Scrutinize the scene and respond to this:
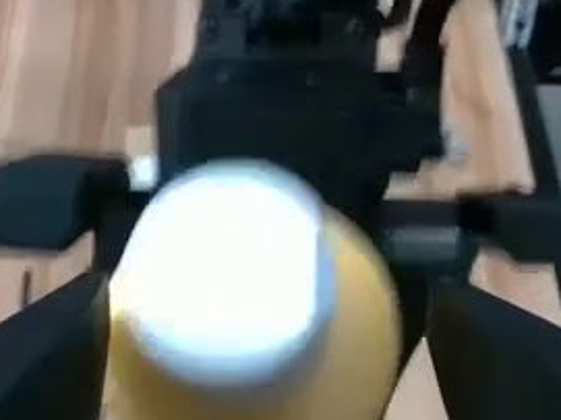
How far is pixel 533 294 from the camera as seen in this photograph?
1.637ft

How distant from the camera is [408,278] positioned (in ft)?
0.648

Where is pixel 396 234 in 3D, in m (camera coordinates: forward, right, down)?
(0.198, 0.033, 0.007)

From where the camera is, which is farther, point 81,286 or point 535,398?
point 81,286

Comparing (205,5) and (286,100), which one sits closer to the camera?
(286,100)

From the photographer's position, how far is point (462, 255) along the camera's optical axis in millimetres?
199

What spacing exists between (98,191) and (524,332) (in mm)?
145

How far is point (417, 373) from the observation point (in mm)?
459

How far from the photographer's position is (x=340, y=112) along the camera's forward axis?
0.147m

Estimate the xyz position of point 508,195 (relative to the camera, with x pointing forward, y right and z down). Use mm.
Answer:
(192, 62, -4)

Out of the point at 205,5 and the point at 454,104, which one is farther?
the point at 454,104

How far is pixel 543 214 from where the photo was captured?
0.186m

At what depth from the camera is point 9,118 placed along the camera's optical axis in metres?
0.487

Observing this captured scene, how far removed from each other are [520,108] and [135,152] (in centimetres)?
31.7

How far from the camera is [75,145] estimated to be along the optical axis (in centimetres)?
48.7

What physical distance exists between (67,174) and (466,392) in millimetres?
137

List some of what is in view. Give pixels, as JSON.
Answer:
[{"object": "pale cap", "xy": [226, 278]}]

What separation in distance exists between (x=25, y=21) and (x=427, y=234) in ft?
1.456
